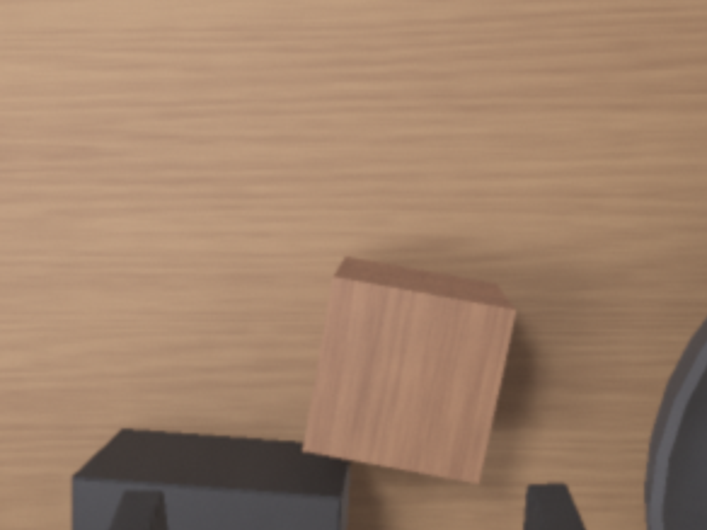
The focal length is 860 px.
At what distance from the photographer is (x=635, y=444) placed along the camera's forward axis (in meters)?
0.28

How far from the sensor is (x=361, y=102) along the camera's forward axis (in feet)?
0.89

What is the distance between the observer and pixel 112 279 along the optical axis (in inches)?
11.07

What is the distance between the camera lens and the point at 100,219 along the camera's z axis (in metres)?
0.28

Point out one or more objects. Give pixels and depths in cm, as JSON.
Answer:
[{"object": "block", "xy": [410, 369], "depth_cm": 22.9}]

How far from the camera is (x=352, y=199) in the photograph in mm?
274
